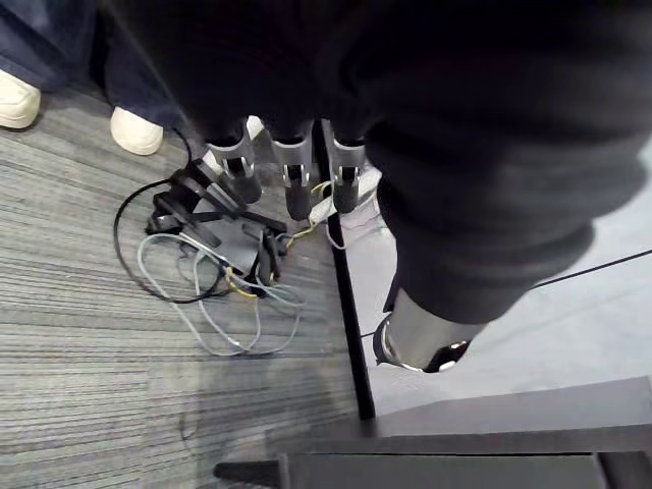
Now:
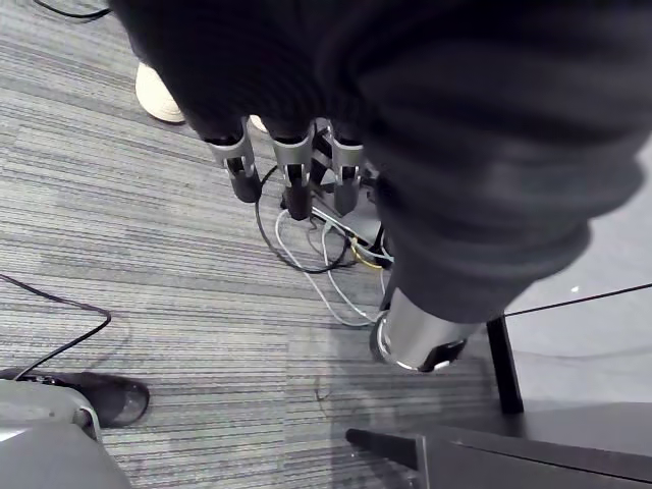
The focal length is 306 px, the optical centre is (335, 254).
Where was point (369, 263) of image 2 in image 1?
[244, 292]
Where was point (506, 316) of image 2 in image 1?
[362, 337]
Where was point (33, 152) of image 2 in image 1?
out of view
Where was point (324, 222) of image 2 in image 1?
[196, 251]
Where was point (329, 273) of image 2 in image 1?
[200, 303]
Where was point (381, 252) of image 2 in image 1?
[256, 281]
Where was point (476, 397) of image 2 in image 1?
[339, 411]
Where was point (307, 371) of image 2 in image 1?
[171, 409]
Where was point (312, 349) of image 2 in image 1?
[177, 385]
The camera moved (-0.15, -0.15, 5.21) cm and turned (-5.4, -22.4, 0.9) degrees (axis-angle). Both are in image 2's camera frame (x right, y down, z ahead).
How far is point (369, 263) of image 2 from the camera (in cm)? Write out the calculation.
Match in image 1: (244, 292)
Lens distortion: small
Corrected for the turn = (244, 292) rotated by (5.4, 22.4, -0.9) degrees = (367, 262)
Disparity in x = 367 − 369 = -2 px, too small to triangulate
Depth by eye ≈ 71.5 cm
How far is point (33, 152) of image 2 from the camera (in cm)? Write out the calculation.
Match in image 1: out of view, so can't triangulate
Depth by eye ≈ 52.4 cm
